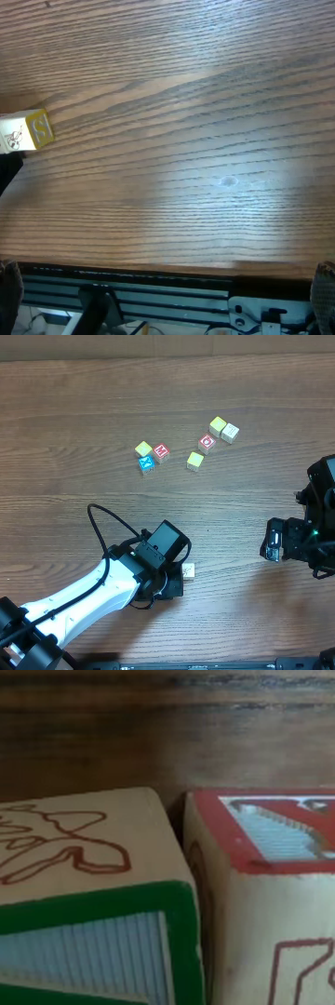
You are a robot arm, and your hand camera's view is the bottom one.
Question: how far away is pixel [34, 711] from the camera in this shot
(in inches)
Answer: About 2.9 in.

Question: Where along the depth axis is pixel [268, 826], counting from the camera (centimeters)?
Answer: About 6.6 cm.

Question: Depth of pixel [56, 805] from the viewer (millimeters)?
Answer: About 74 mm.

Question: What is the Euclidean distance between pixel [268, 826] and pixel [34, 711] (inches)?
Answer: About 1.3 in.

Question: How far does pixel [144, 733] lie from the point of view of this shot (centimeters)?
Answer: About 7.6 cm.

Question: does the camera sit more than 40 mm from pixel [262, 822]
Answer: Yes.

